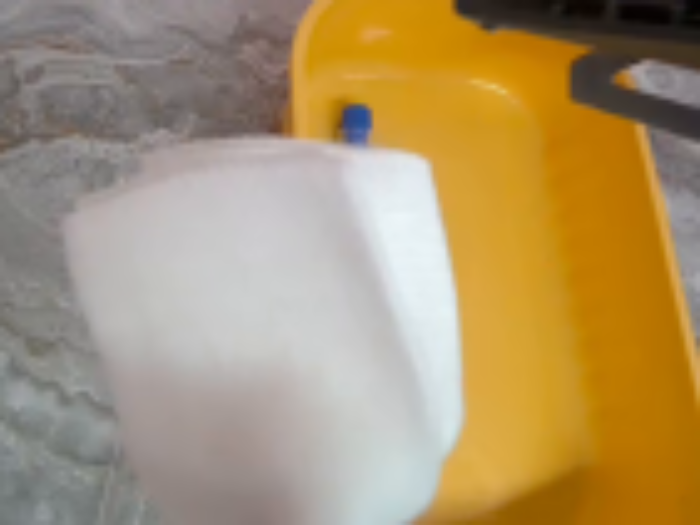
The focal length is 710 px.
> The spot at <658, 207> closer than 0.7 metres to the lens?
Yes.
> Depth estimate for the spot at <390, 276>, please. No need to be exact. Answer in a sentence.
The camera is 0.09 metres from the spot at <390, 276>.
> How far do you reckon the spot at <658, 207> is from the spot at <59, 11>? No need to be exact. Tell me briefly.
Roughly 0.28 metres in a straight line.
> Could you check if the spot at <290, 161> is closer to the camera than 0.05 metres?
No.
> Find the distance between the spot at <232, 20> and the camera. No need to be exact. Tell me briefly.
Around 0.34 metres.
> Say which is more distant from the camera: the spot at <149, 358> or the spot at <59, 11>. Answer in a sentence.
I'd go with the spot at <59, 11>.
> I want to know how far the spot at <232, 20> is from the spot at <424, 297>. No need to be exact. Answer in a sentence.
My estimate is 0.28 metres.
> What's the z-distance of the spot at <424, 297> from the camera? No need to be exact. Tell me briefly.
Looks like 0.10 metres.
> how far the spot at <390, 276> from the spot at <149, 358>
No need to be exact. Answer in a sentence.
I'd say 0.03 metres.
